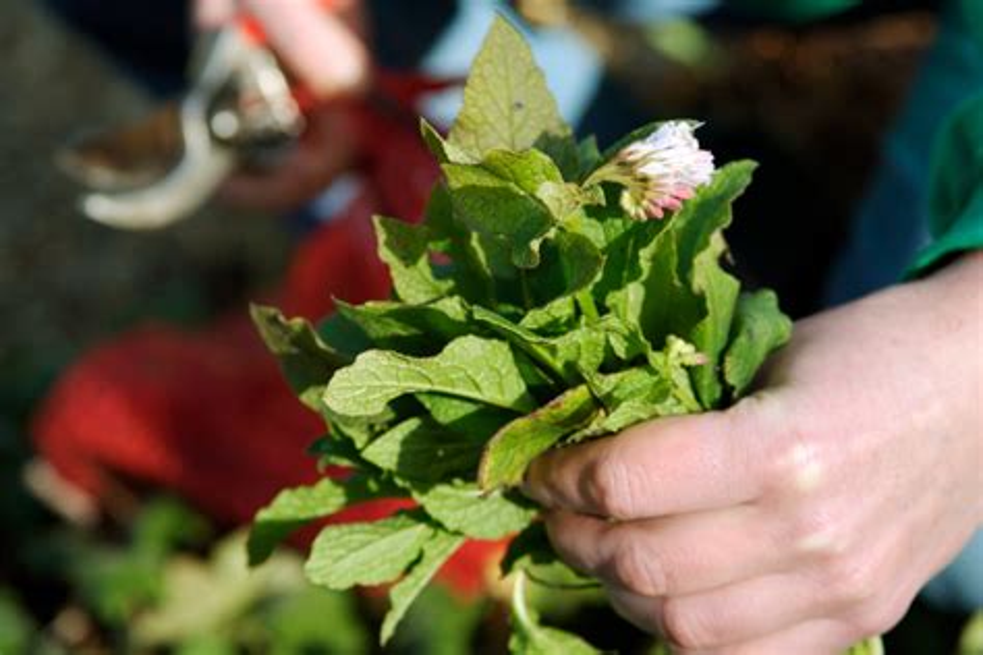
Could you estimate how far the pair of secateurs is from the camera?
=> 36.0 inches
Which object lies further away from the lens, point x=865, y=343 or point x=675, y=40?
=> point x=675, y=40
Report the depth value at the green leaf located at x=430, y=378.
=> 21.1 inches
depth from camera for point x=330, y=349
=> 22.7 inches
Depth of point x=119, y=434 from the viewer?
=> 40.6 inches
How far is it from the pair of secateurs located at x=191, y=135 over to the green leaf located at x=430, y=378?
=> 15.9 inches
